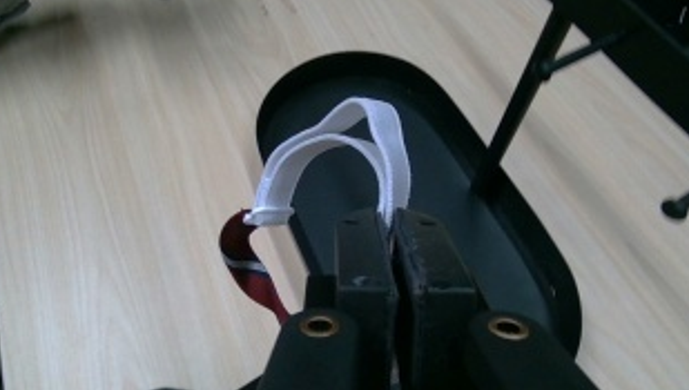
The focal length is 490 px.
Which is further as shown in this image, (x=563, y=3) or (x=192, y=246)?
(x=192, y=246)

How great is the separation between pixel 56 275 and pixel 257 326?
0.144 meters

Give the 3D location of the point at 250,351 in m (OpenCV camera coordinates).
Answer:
(-0.060, 0.099, 0.304)

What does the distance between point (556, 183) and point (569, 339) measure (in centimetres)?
12.9

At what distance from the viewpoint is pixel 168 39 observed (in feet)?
1.473

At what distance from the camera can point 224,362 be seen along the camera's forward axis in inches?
11.78

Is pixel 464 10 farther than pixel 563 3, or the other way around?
pixel 464 10

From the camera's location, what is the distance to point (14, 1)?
397 millimetres

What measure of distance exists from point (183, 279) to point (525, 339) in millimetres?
296

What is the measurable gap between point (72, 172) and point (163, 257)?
0.108 meters

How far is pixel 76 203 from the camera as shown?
35.5 centimetres

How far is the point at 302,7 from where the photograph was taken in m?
0.477

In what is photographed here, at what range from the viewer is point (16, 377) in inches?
11.41

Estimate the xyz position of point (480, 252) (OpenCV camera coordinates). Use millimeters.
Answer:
(96, 41, 342)

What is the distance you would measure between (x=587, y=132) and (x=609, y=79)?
72 millimetres

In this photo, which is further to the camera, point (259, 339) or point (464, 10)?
point (464, 10)

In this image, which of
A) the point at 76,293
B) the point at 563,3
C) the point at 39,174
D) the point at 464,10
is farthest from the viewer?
the point at 464,10

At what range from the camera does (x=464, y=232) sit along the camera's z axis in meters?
0.350

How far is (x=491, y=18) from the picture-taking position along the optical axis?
18.78 inches

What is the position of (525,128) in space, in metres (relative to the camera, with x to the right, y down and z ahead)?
(0.150, -0.055, 0.408)

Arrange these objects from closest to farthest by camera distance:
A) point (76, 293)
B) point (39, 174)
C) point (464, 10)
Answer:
point (76, 293), point (39, 174), point (464, 10)

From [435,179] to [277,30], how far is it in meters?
0.214

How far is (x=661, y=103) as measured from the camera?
192mm
